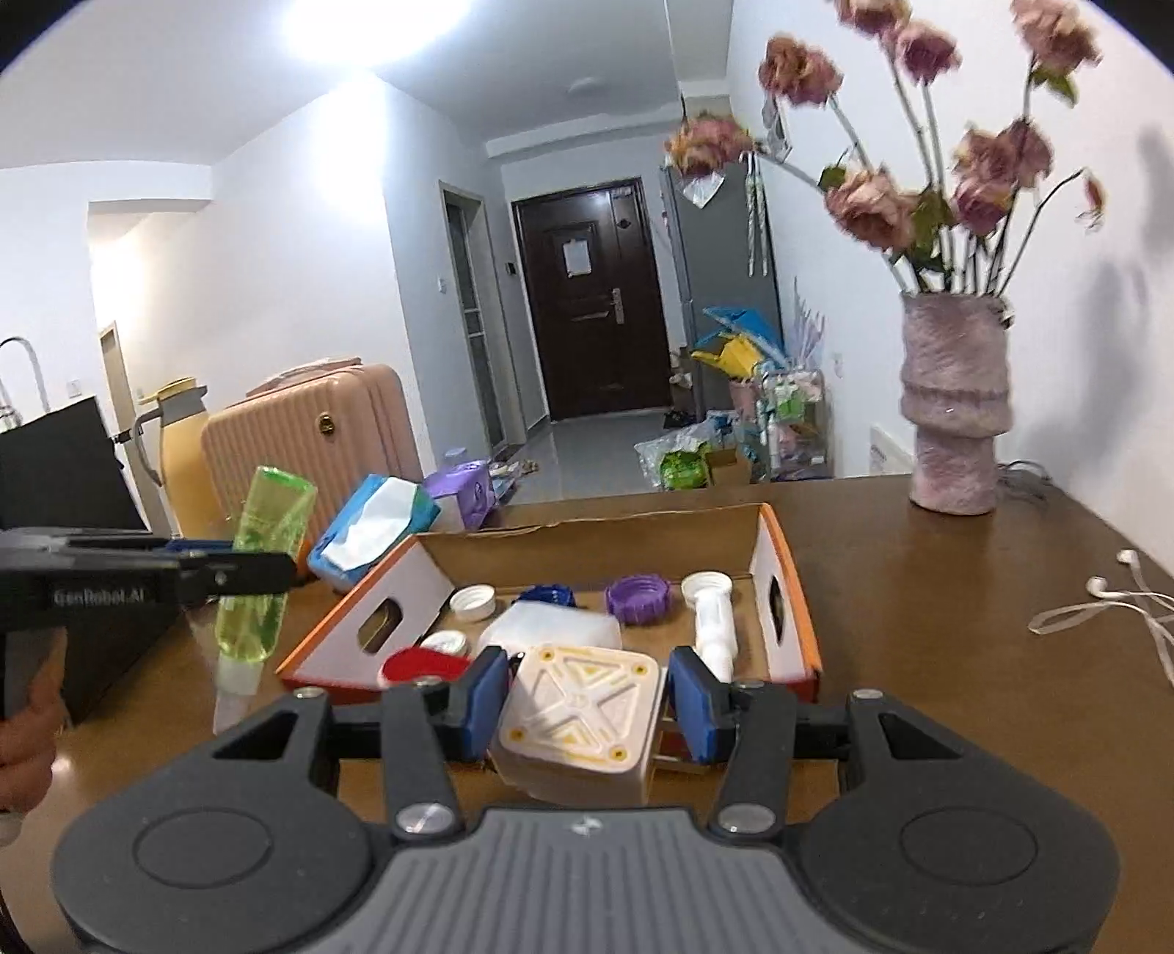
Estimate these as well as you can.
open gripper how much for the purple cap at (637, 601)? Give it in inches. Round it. 2
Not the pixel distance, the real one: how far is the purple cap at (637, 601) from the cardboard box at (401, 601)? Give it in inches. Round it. 8
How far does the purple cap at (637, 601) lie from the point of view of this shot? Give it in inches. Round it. 17
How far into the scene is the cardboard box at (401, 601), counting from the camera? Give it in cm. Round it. 45
